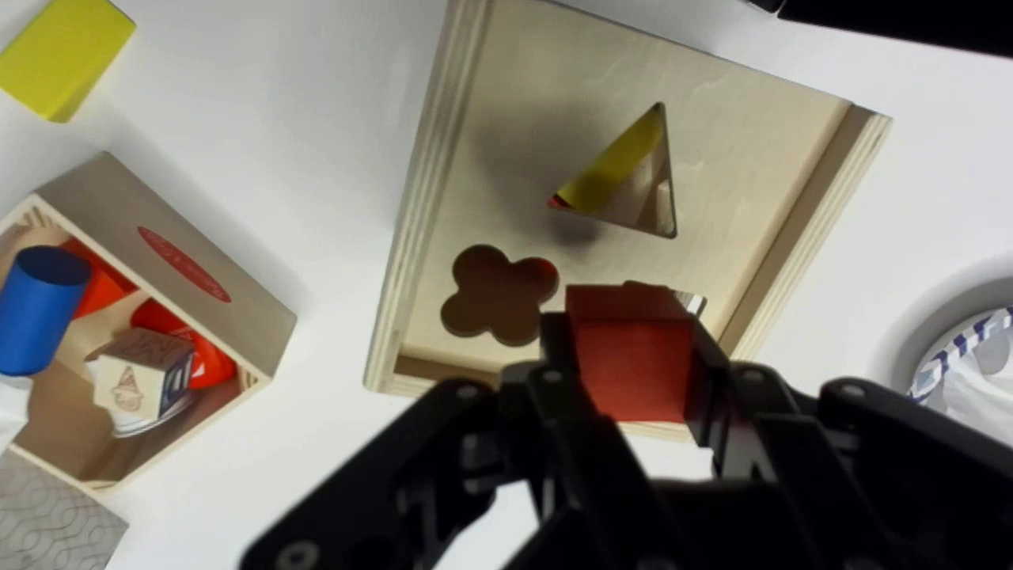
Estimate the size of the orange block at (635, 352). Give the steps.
Physical span: about 2.9 cm
Edges: (575, 352), (692, 352)
Span in pixels = 692 - 575 = 117 px
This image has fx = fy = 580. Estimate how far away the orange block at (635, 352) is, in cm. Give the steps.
Depth = focal length * physical span / span in pixels = 580 * 2.9 / 117 = 14.4 cm
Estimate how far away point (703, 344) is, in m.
0.14
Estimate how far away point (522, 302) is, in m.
0.21
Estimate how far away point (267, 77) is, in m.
0.29
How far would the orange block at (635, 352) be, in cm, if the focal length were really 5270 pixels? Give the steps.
Depth = focal length * physical span / span in pixels = 5270 * 2.9 / 117 = 130.6 cm
